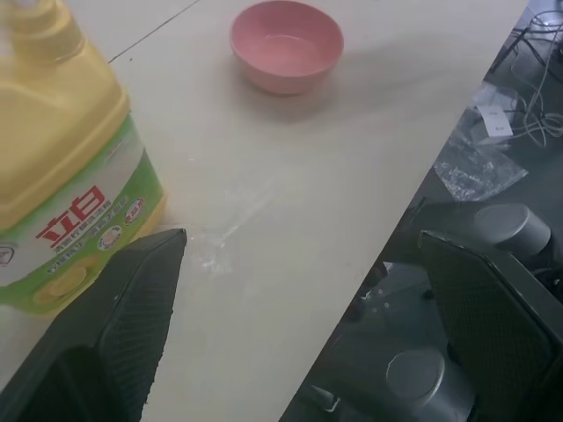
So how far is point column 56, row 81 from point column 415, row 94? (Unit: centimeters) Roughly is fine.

about 37 cm

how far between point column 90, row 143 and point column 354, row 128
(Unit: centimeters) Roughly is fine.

about 28 cm

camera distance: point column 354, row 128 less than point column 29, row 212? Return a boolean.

false

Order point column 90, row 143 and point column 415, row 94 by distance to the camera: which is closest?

point column 90, row 143

